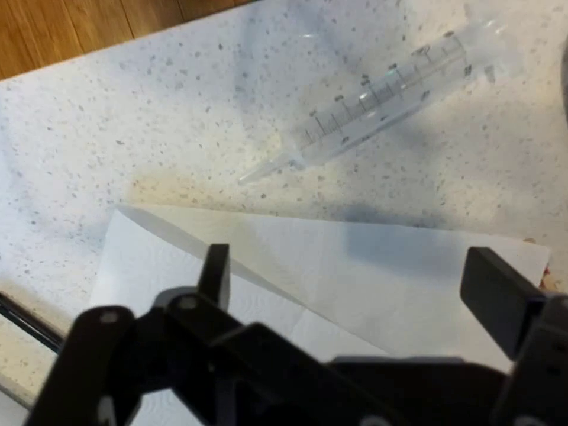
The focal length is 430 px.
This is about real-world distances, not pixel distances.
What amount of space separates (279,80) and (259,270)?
0.130 metres

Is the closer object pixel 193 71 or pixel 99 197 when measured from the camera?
pixel 193 71

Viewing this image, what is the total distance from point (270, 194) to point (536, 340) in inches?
8.31

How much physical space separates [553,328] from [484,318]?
49 millimetres

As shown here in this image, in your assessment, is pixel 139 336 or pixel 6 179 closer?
pixel 139 336

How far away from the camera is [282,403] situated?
0.077 meters

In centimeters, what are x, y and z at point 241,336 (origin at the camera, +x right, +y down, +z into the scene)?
(-0.9, 2.7, 9.3)

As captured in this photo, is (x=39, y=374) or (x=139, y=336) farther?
(x=39, y=374)

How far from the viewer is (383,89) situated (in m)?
0.250

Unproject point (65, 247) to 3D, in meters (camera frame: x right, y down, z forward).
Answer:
(-0.153, 0.024, 0.297)

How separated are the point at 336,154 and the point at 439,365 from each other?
19.6 centimetres

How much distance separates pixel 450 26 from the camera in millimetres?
267

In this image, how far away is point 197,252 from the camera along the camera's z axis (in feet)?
0.995

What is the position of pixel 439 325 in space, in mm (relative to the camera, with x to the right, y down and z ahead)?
(116, 84, 331)

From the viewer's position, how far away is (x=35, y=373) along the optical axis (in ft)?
1.072

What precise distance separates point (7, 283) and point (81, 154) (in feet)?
0.372

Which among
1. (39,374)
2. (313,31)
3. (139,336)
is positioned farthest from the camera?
(39,374)

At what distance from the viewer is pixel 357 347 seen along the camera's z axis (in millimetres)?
333

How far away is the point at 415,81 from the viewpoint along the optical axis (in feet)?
0.819

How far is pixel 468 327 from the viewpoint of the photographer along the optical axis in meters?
0.333

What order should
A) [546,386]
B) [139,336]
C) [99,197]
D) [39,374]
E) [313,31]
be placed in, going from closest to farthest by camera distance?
[546,386], [139,336], [313,31], [99,197], [39,374]

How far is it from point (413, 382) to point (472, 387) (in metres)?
0.012

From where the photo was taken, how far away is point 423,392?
88 mm
